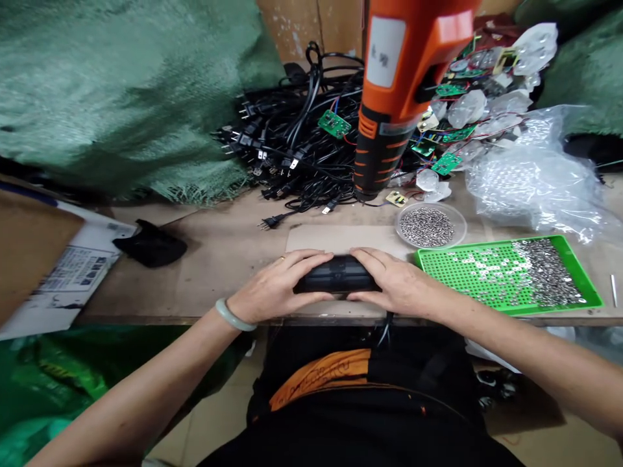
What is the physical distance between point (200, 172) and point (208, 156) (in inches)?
1.57

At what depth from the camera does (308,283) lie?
0.300 meters

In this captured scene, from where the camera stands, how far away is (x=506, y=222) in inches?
11.96

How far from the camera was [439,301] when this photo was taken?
0.230 metres

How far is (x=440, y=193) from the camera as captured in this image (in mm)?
345

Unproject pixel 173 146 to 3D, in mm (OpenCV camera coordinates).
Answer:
(-205, -176, 356)

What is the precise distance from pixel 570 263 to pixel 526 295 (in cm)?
10.1

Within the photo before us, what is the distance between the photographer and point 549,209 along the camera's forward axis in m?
0.257

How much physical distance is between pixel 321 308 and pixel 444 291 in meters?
0.202

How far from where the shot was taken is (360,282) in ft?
0.931

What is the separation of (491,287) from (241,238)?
0.467 m

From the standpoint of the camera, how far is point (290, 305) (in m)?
0.291

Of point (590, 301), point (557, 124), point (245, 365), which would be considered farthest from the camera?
point (245, 365)

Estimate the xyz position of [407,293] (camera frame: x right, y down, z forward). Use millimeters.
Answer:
(122, 101, 243)

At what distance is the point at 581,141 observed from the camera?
29.4 cm

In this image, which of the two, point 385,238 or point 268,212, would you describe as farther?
point 268,212

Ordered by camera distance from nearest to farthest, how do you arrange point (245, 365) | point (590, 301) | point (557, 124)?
point (590, 301)
point (557, 124)
point (245, 365)

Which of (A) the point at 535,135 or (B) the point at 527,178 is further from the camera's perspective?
(A) the point at 535,135

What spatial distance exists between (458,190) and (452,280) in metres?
0.233

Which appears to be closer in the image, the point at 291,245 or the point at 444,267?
the point at 444,267

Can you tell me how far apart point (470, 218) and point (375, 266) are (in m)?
0.254

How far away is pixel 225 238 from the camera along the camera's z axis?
448mm

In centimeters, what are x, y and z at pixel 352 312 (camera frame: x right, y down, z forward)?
(7.0, 17.6, 33.7)
